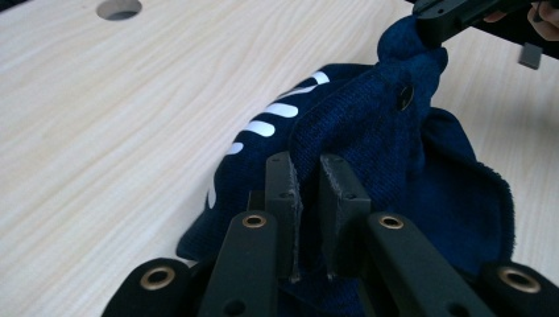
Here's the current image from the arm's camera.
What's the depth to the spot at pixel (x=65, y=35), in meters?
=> 0.300
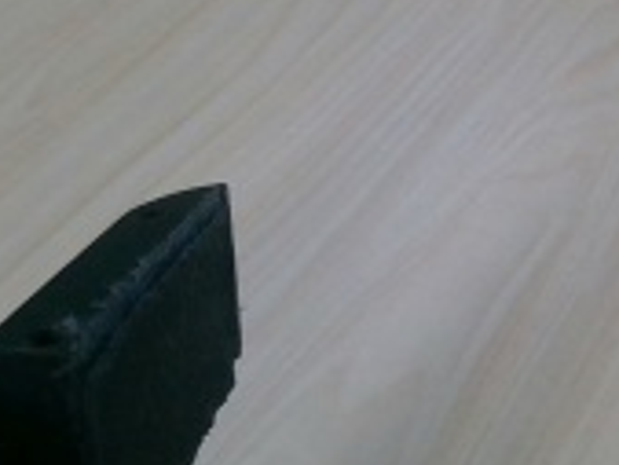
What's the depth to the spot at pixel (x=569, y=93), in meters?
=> 0.300
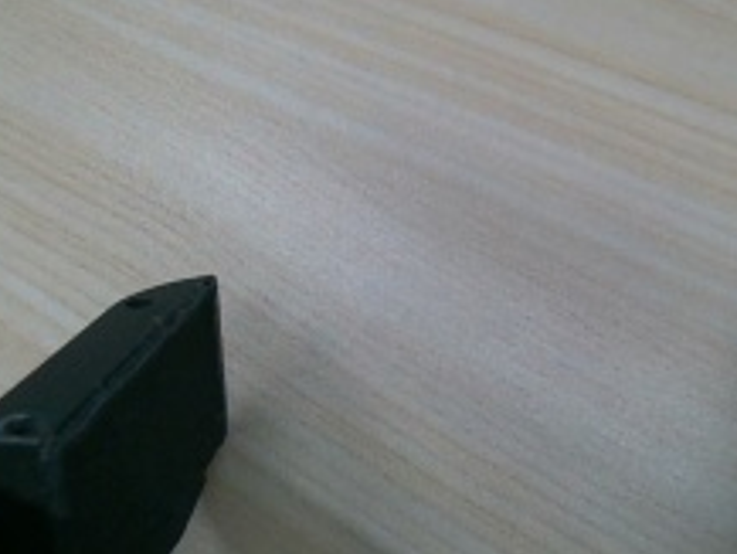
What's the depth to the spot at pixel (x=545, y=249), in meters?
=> 0.116
